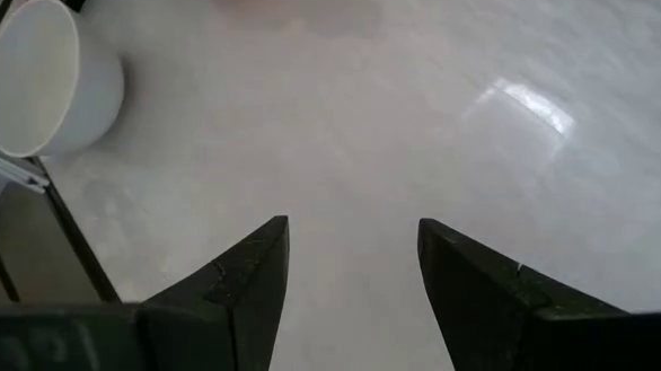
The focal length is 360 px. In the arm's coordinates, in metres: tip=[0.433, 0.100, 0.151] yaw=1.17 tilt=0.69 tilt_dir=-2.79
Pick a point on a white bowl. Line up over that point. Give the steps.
White bowl: pixel (54, 77)
Spot straight below the gripper: (445, 223)
Error right in the picture ≈ -0.388 m
Error up in the picture ≈ 0.149 m
Picture right, in the arm's axes = (cos(yaw), sin(yaw)) = (cos(1.17), sin(1.17)) = (0.390, 0.921)
Picture up, in the arm's axes = (-sin(yaw), cos(yaw)) = (-0.921, 0.390)
Move = error right × picture right + error up × picture up = -0.388 × (0.390, 0.921) + 0.149 × (-0.921, 0.390) = (-0.289, -0.299) m
Goal = tip + move = (0.433, 0.100) + (-0.289, -0.299) = (0.144, -0.199) m
Distance to move = √((-0.289)² + (-0.299)²) = 0.416 m
Lined up before the move (within 0.02 m)? 0.416 ≥ 0.02, so no
